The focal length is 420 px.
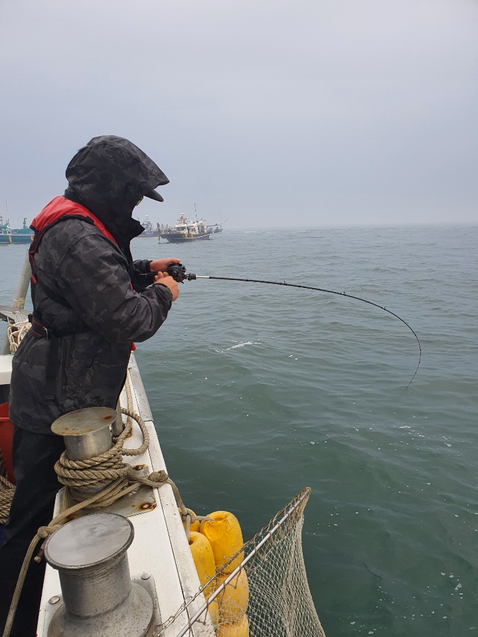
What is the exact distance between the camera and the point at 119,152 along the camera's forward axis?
80.7 inches

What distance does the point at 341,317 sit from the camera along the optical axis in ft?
48.1

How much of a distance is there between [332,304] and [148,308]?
15664mm

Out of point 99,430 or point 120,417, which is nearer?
point 99,430

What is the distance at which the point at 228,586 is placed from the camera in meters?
2.09

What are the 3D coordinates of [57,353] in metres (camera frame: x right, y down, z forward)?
(-0.91, 0.17, 2.09)

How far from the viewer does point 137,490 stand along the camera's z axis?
2.24 m

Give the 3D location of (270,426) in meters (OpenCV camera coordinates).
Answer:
(0.51, 1.75, 6.80)

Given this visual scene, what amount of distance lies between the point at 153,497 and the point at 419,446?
5.04m

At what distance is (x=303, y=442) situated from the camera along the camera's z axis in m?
6.25

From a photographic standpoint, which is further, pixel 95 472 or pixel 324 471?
pixel 324 471

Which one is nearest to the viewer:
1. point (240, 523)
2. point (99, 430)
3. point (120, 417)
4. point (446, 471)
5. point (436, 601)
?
point (99, 430)

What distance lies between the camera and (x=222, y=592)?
1.87m

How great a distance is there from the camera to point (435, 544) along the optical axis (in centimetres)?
427

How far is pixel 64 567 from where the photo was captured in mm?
1334

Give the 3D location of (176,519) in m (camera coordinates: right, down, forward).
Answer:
(-0.31, 0.98, 2.05)

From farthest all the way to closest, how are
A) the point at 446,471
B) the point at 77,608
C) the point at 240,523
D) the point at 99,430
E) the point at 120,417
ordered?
the point at 446,471 > the point at 240,523 > the point at 120,417 > the point at 99,430 > the point at 77,608

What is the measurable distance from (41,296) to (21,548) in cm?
135

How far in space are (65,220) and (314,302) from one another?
1624 centimetres

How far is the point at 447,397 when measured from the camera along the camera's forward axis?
7754 millimetres

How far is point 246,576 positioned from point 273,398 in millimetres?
5556

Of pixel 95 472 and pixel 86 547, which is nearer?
pixel 86 547

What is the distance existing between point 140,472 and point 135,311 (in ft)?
3.39
